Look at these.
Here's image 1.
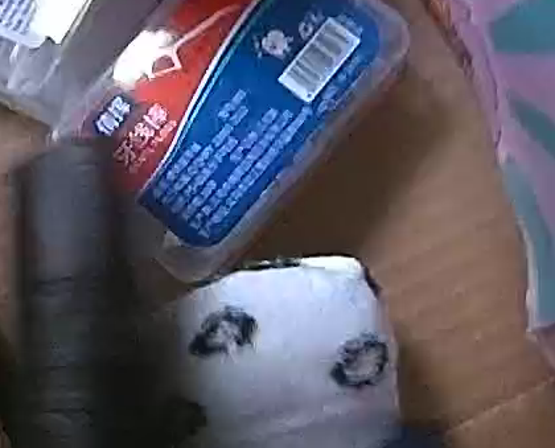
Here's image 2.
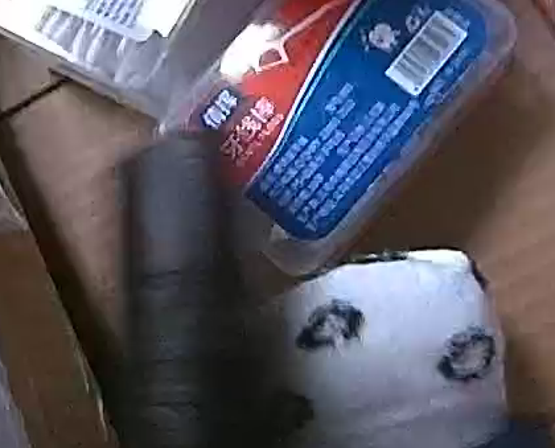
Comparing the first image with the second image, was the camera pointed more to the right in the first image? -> yes
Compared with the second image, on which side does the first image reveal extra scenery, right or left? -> right
